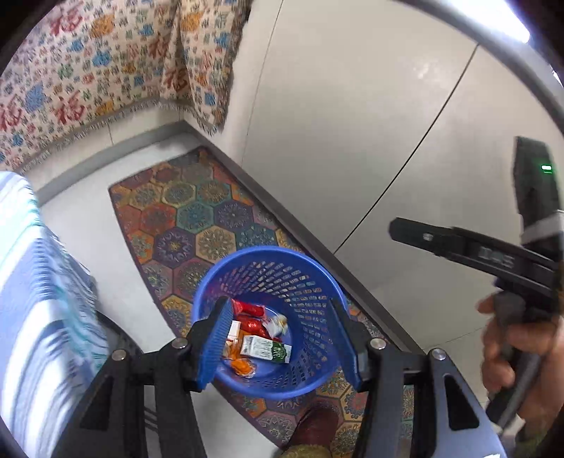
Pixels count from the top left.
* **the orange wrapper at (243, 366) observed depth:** 38.5 centimetres
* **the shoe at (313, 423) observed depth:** 37.7 centimetres
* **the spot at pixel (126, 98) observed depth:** 50.9 centimetres
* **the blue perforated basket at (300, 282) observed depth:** 42.9 centimetres
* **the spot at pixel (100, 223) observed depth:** 55.1 centimetres
